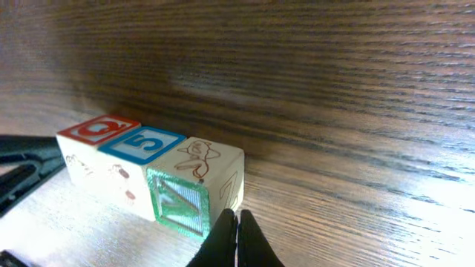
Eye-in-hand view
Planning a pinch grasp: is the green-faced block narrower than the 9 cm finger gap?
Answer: yes
